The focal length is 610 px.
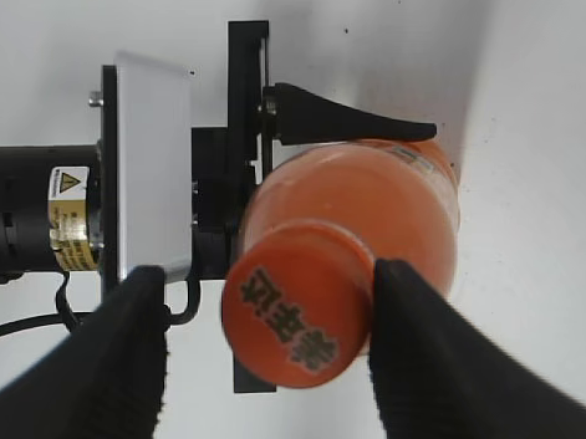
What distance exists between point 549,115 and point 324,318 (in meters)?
0.243

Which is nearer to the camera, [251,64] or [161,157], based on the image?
[161,157]

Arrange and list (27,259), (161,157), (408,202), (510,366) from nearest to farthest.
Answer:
(510,366)
(408,202)
(161,157)
(27,259)

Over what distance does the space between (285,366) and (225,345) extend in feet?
0.906

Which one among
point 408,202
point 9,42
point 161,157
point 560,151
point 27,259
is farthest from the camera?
point 9,42

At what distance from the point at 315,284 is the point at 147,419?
0.037 meters

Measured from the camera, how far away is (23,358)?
0.429 meters

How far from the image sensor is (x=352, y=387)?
36.6 centimetres

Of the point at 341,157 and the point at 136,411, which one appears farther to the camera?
the point at 341,157

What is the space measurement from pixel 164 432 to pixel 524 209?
0.866 feet

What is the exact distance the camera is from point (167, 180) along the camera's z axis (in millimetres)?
178

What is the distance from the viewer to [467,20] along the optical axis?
1.026 ft

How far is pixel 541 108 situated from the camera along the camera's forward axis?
311mm

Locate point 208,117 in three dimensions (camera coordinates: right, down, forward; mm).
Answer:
(-51, -61, 361)

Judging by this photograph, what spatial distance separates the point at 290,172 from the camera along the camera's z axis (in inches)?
6.55

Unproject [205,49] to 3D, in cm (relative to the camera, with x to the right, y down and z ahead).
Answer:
(-5.1, -10.1, 35.4)

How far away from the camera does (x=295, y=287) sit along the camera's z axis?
115 mm

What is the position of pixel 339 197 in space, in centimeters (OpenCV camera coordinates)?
(1.1, -0.5, 14.9)

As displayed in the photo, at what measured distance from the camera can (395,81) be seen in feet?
1.076

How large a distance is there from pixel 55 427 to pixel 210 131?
187 millimetres

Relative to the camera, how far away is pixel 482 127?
0.320m

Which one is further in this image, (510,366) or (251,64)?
(251,64)

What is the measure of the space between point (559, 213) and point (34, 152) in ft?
0.833
